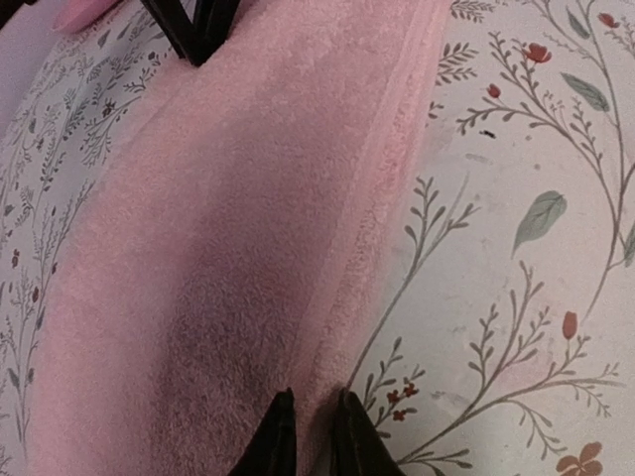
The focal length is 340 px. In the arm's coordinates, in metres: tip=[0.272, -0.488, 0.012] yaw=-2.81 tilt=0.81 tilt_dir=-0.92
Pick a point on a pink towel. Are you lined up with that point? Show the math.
Pink towel: pixel (219, 277)
Spot straight below the gripper: (315, 404)
Offset right in the picture ≈ -0.037 m
Offset up in the picture ≈ 0.041 m
Picture right, in the arm's axes = (cos(yaw), sin(yaw)) = (cos(-2.81), sin(-2.81)) = (-0.946, -0.326)
Picture up, in the arm's axes = (-sin(yaw), cos(yaw)) = (0.326, -0.946)
Move = offset right * picture right + offset up * picture up = -0.037 * (-0.946, -0.326) + 0.041 * (0.326, -0.946) = (0.048, -0.027) m
Goal = tip + move = (0.272, -0.488) + (0.048, -0.027) = (0.320, -0.515) m
Length of the move = sqrt(0.048^2 + (-0.027)^2) = 0.055 m
Lined up (within 0.02 m)? 0.055 >= 0.02, so no
